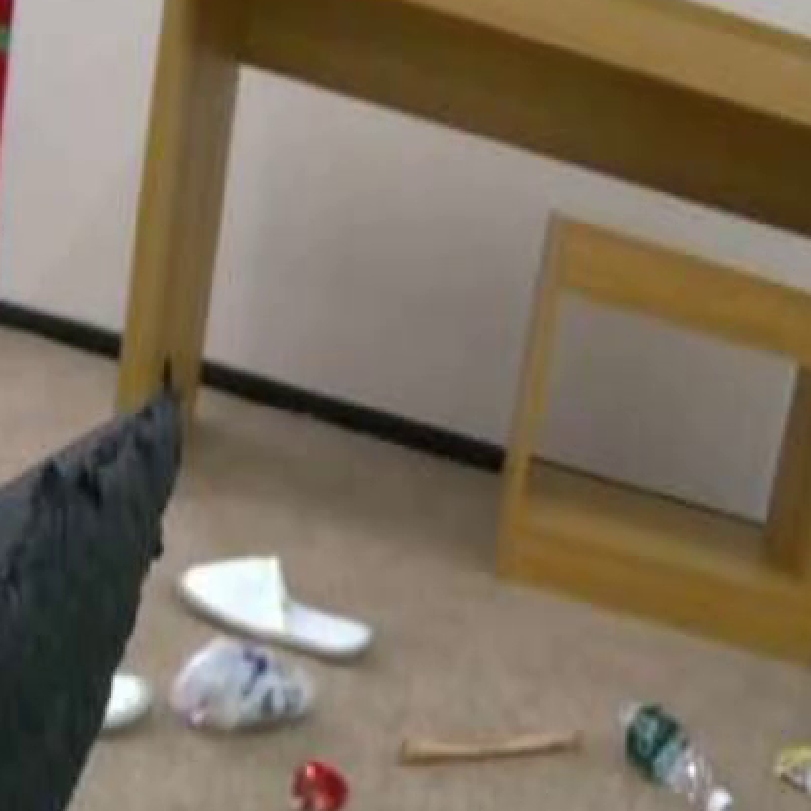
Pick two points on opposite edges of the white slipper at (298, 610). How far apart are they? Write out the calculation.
Physical size ≈ 24.0 cm
Opposite edges: (187, 570), (371, 637)
Size in pixels = √((371 − 187)² + (637 − 570)²) = 196 px
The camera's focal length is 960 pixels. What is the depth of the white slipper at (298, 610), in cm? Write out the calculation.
Depth = focal length × physical size ÷ size in pixels = 960 × 24.0 ÷ 196 = 117.6 cm
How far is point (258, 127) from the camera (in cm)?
205.9
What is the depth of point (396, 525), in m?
1.678
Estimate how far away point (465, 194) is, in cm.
208.1
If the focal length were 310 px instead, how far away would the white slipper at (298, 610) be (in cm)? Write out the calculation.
Depth = focal length × physical size ÷ size in pixels = 310 × 24.0 ÷ 196 = 38.0 cm
